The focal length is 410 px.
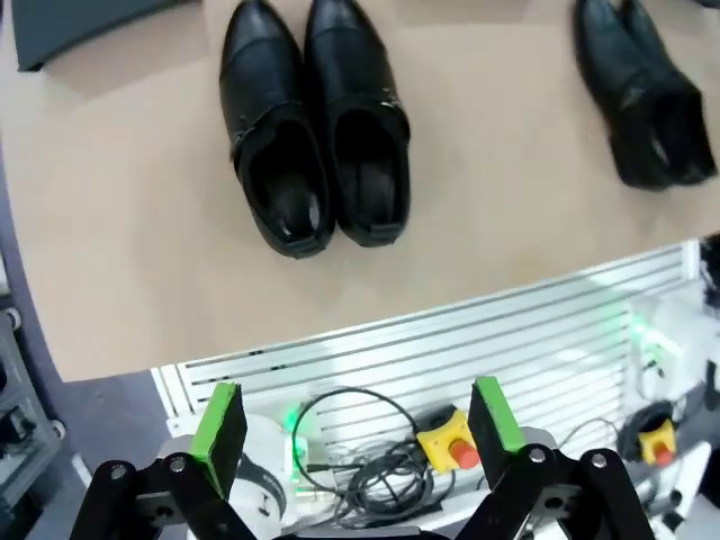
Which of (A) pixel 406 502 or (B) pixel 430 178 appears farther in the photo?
(A) pixel 406 502

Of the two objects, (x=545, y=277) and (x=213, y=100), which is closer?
(x=213, y=100)

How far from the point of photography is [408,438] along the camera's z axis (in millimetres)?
637

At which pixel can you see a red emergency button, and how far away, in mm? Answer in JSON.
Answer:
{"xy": [461, 451], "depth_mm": 545}

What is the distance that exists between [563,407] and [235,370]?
578mm

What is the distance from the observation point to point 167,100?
1.246ft

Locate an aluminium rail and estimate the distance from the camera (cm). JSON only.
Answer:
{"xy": [450, 339], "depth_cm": 61.7}

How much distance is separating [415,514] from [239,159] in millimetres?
639

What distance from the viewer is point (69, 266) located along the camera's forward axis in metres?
0.398

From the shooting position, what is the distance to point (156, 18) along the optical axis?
1.174 ft

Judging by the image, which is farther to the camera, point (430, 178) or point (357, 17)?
point (430, 178)

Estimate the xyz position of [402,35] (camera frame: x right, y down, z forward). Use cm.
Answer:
(4.7, -26.6, 39.5)

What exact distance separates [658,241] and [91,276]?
74.8 centimetres

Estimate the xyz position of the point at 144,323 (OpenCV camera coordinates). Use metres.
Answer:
(-0.245, 0.054, 0.421)

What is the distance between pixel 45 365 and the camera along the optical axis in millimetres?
1244

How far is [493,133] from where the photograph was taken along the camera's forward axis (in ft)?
1.397

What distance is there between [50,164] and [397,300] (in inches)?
17.55

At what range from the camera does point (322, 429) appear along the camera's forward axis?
2.028ft

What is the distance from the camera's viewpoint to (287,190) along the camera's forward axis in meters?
0.340
